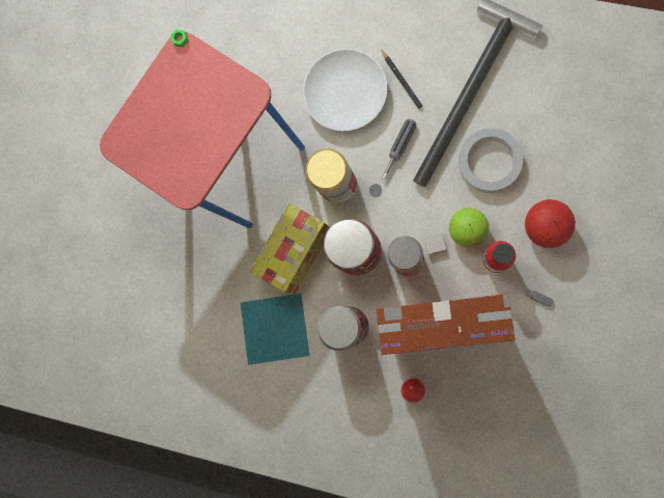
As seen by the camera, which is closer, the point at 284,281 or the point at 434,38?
the point at 284,281

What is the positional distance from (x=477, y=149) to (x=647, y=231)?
0.306m

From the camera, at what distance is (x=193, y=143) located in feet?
2.744

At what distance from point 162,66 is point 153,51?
336mm

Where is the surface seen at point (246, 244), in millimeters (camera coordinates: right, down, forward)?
(-147, -8, 1092)

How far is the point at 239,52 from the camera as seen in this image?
1.129 metres

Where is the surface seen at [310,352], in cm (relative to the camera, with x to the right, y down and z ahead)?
(-3.5, 17.3, 105.6)

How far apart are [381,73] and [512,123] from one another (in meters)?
0.236

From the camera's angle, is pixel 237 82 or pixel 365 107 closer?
pixel 237 82

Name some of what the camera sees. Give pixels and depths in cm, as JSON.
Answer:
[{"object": "ball", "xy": [413, 390], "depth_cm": 98.4}, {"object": "can", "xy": [342, 327], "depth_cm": 92.9}, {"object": "box", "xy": [445, 324], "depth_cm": 81.3}]

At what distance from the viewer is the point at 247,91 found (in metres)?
0.832

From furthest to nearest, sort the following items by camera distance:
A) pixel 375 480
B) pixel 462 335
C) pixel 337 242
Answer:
pixel 375 480 > pixel 337 242 > pixel 462 335

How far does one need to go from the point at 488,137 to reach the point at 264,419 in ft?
1.964

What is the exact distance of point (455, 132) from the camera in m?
1.040

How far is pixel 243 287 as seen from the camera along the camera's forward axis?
1.085 metres

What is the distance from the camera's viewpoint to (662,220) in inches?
38.76

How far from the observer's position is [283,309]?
1.068 meters

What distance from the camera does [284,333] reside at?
106.3 centimetres
